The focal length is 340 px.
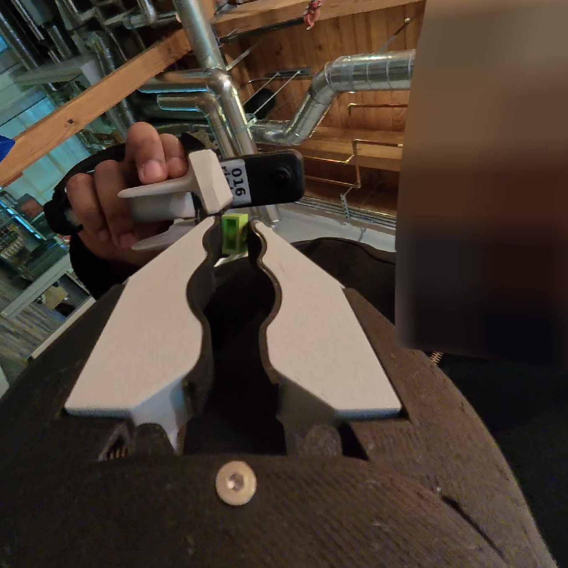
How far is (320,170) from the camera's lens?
11.971 feet

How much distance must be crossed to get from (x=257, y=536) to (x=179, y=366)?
34 mm

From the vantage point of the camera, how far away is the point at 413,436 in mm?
66

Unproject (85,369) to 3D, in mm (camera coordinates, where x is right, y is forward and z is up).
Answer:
(-42, 68, -18)

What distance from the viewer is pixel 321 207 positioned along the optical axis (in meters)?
3.50

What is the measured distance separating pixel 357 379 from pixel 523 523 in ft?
0.10

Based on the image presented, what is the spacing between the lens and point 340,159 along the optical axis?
3081 millimetres

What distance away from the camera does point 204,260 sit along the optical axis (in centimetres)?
10.2

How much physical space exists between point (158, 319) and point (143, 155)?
160 millimetres

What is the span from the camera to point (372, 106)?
282.9 centimetres

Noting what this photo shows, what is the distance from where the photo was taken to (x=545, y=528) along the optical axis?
0.21m

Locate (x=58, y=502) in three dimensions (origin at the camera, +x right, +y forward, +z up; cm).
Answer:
(-3.2, 4.7, -3.1)

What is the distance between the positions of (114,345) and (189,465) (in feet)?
0.11

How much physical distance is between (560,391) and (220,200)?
265 millimetres

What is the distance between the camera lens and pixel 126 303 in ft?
0.28

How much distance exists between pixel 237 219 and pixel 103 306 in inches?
2.64

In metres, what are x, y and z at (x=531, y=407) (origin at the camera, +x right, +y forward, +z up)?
(0.162, 0.258, -0.080)

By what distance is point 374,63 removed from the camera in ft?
6.44
